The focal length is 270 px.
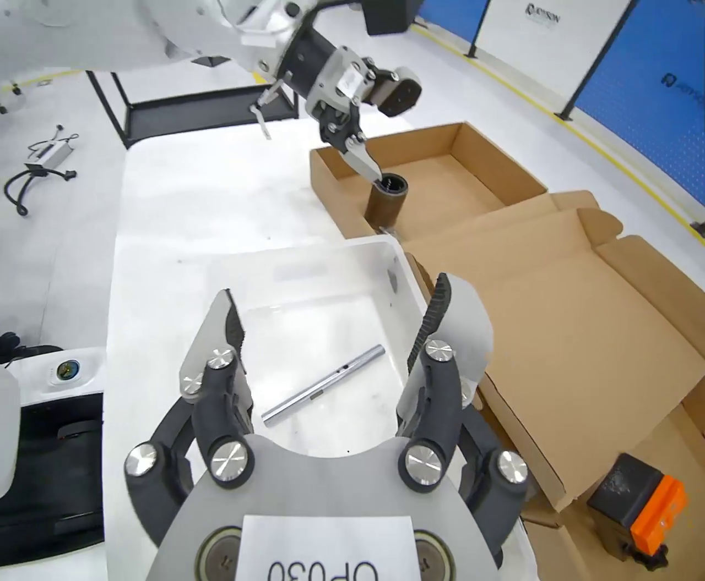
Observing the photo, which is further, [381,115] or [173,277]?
[381,115]

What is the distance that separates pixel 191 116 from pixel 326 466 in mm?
1770

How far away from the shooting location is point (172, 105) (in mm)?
1428

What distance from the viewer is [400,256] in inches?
11.12

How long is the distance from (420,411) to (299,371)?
0.246 meters

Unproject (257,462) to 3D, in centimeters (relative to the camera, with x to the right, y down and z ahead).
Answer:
(-1.8, 4.0, 6.2)

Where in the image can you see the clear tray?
(307, 254)

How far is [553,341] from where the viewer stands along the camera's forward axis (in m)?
0.281

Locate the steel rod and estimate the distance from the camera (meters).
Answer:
(321, 384), 0.292 meters

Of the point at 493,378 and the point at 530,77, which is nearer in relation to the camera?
the point at 493,378

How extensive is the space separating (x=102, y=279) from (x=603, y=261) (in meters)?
1.649

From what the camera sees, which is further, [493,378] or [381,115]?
[381,115]

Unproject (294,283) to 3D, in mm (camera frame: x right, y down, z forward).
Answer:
(-51, -5, 325)

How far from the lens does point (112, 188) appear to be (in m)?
1.502

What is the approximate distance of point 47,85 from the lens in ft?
7.423

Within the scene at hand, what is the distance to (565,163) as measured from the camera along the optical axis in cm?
171.9

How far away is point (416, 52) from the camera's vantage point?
2.671m

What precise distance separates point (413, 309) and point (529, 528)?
206mm

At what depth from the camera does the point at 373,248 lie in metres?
0.304
